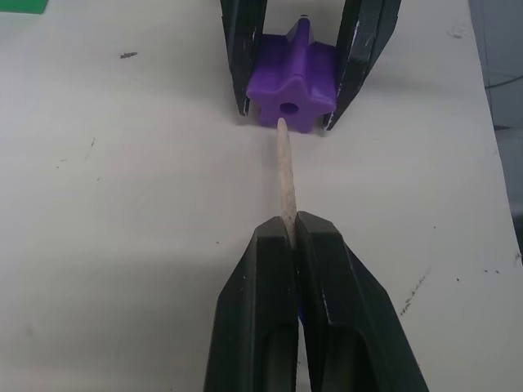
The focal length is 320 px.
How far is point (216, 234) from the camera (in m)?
0.112
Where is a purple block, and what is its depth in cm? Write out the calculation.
Location: (291, 85)
Edges: (286, 121), (306, 19)
Size in pixels = √((306 − 286)² + (121 − 19)²) = 104 px
True size ≈ 3.8 cm
Depth = focal length × true size / size in pixels = 320 × 3.8 / 104 = 11.7 cm
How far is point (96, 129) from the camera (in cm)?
12.7
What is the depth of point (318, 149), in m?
0.129
